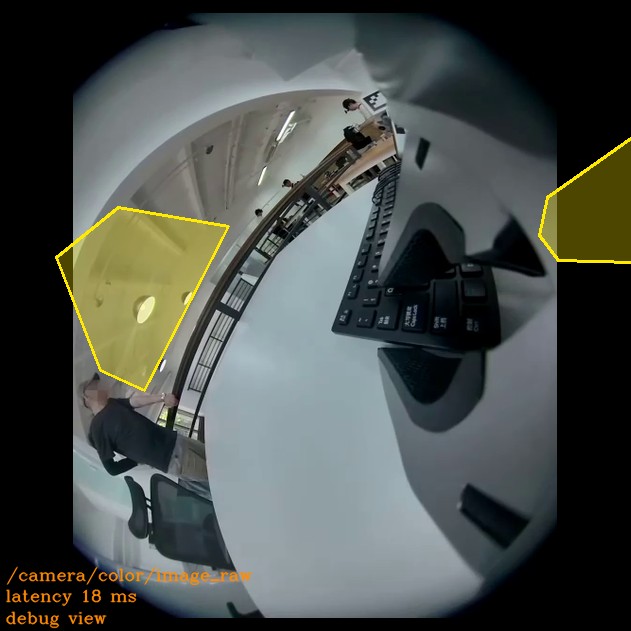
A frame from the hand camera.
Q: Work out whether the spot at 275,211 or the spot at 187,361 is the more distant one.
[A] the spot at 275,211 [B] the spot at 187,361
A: A
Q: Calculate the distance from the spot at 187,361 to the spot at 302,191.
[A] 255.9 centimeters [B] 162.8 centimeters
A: B
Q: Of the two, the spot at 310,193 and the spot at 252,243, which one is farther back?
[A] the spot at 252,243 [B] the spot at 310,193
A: B
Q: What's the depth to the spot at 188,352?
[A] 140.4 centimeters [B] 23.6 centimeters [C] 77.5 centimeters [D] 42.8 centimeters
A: C
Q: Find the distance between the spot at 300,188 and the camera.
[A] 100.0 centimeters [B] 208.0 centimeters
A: A
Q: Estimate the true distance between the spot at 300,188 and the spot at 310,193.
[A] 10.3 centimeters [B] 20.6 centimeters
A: A
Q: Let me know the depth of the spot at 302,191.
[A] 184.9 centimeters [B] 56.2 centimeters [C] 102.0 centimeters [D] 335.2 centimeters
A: C
